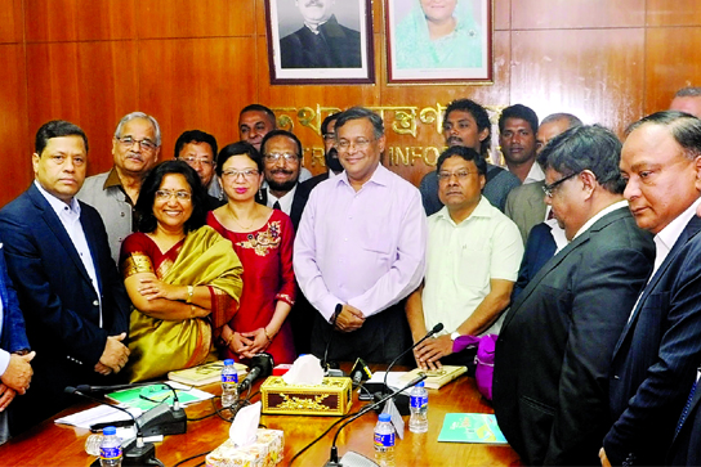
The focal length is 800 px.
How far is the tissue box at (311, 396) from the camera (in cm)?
255.9
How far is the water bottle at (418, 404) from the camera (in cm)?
243.0
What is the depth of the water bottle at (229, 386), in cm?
271.7
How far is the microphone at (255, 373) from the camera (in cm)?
283.2
